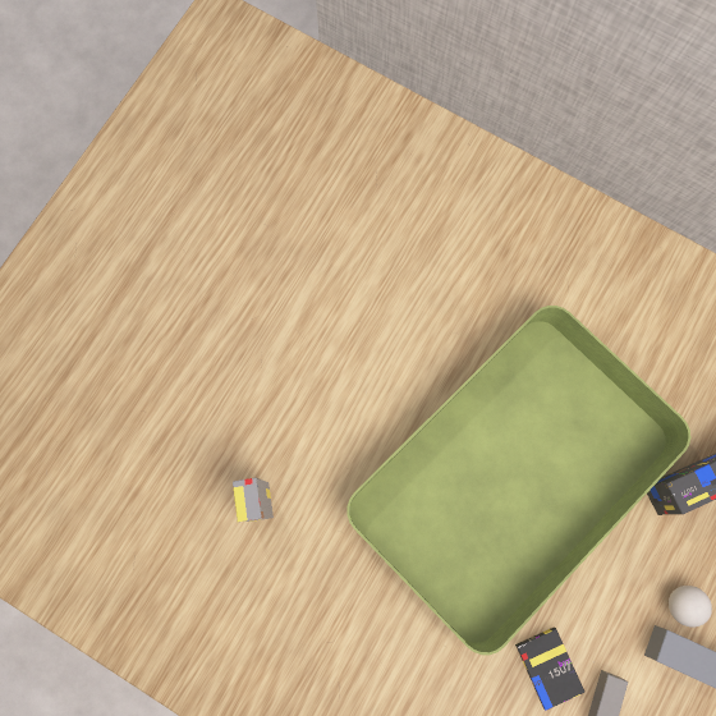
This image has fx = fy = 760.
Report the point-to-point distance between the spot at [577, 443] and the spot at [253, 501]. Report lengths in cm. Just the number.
38
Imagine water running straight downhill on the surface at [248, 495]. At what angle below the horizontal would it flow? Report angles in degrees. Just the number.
0
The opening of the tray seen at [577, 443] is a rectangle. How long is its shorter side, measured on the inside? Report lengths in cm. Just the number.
21
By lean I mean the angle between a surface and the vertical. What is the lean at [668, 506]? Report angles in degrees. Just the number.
0
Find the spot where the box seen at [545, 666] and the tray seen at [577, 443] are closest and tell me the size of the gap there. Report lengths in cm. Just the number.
2
